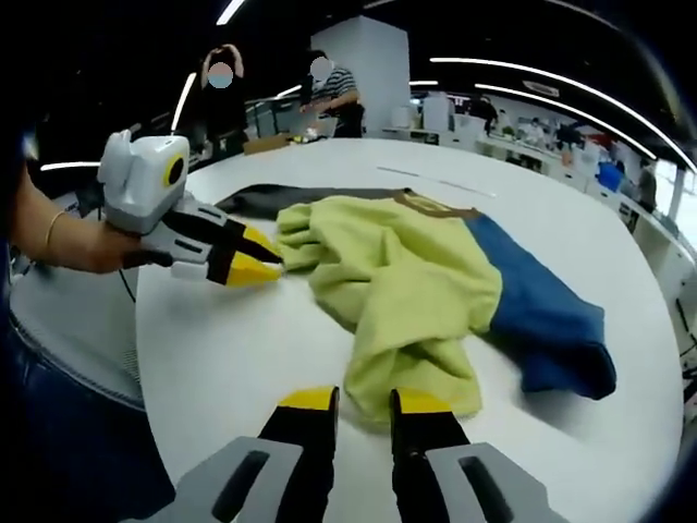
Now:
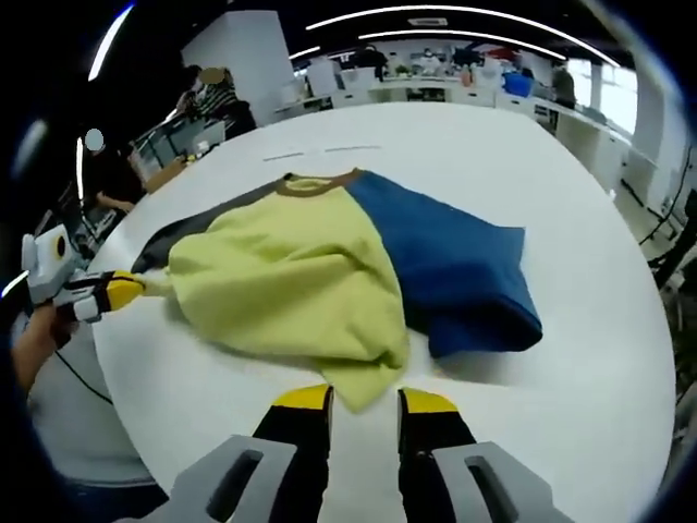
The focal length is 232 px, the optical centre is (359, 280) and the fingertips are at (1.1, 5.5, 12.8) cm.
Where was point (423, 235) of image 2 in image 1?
[529, 284]
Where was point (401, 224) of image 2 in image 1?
[511, 269]
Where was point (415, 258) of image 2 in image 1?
[525, 300]
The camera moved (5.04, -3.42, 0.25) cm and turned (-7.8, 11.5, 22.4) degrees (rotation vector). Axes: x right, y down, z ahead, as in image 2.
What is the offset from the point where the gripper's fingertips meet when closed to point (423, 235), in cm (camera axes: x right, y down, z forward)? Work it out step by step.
In image 1: (529, 284)
Lens distortion: too large to triangulate
Depth ≈ 18.8 cm
Right of the camera ≈ 5.4 cm
Down from the camera ≈ -3.8 cm
Offset = (right, down, depth) - fingertips = (5.4, -3.8, 18.8) - (1.1, 5.5, 12.8) = (4.3, -9.3, 6.0) cm
Is that point where the fingertips would close? no
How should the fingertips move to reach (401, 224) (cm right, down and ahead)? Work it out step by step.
In image 1: (511, 269)
Lens distortion: too large to triangulate
Depth ≈ 20.4 cm
Right of the camera ≈ 3.8 cm
Down from the camera ≈ -5.1 cm
Offset = (right, down, depth) - fingertips = (3.8, -5.1, 20.4) - (1.1, 5.5, 12.8) = (2.7, -10.6, 7.6) cm
Is that point where the fingertips would close? no
